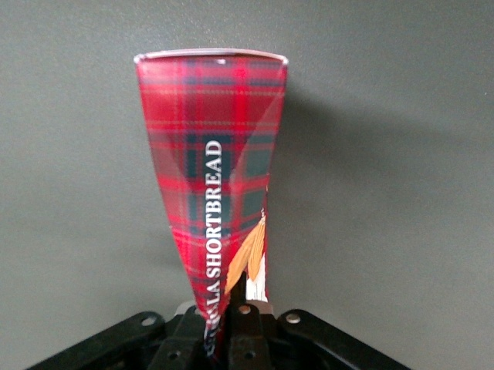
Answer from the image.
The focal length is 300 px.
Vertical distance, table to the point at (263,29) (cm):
0.0
